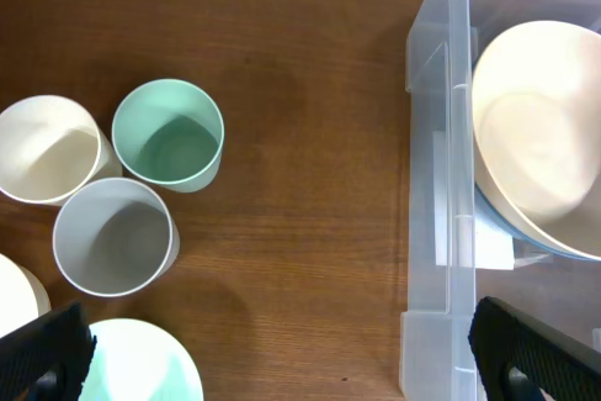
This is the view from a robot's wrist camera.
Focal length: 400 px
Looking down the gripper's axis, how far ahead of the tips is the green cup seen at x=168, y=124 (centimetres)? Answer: 25.8 centimetres or so.
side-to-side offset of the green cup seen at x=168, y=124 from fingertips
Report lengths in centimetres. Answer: Roughly 10.1 centimetres left for the green cup seen at x=168, y=124.
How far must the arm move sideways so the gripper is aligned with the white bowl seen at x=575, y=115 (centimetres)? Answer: Close to 27.0 centimetres right.
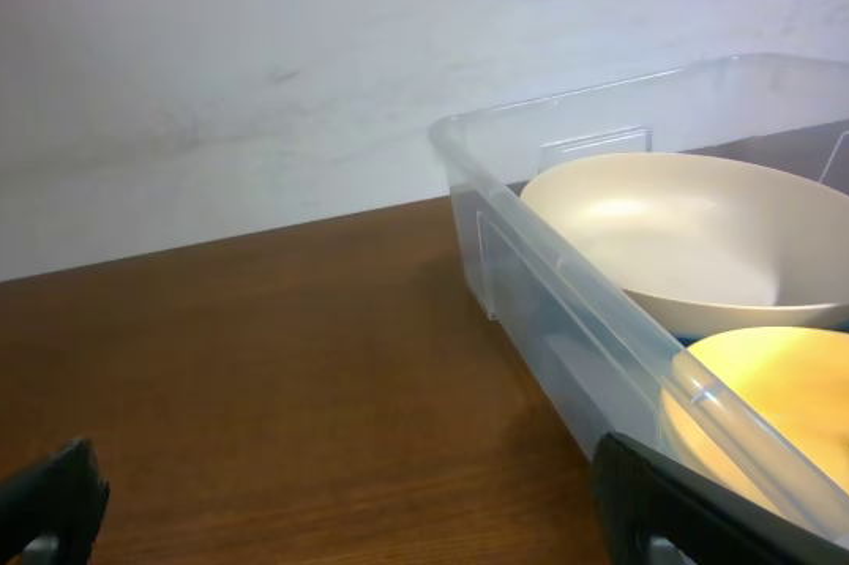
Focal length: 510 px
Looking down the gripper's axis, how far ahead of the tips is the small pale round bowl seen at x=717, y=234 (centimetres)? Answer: 28.5 centimetres or so.
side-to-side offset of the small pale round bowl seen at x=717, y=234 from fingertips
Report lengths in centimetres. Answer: Roughly 27.2 centimetres right for the small pale round bowl seen at x=717, y=234.
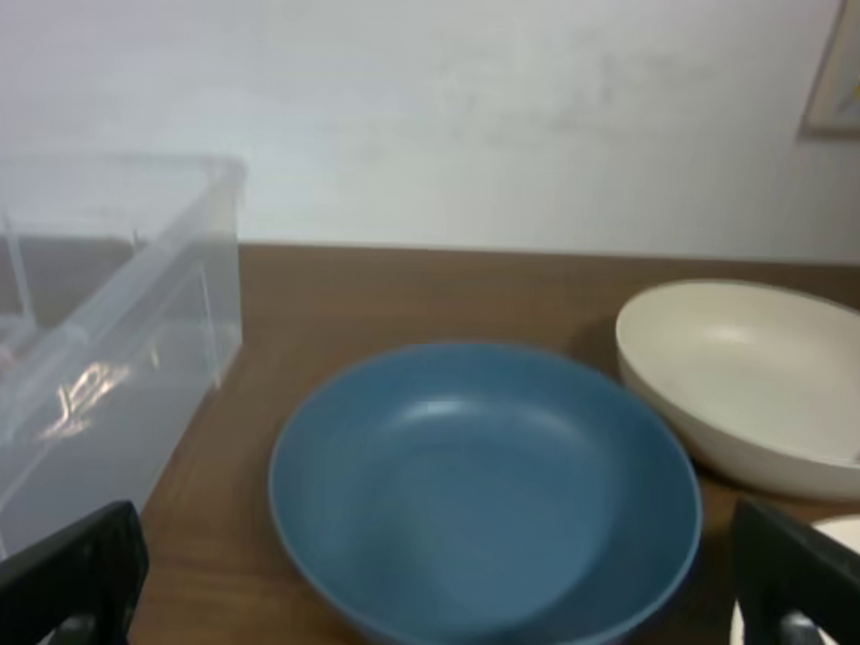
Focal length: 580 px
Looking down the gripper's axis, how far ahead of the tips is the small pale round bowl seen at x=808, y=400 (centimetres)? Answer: 27.5 centimetres or so.
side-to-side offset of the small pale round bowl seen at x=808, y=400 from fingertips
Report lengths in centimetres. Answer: Roughly 26.9 centimetres right for the small pale round bowl seen at x=808, y=400.
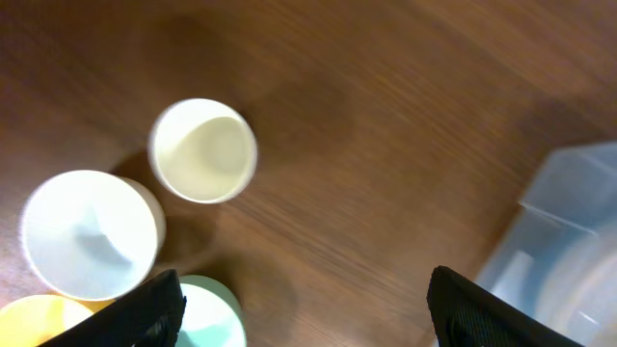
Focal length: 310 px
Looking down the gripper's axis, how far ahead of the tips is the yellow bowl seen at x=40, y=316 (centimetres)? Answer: 15.3 centimetres or so.
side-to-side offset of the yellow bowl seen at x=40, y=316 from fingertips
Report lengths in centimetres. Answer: Roughly 27.9 centimetres left for the yellow bowl seen at x=40, y=316.
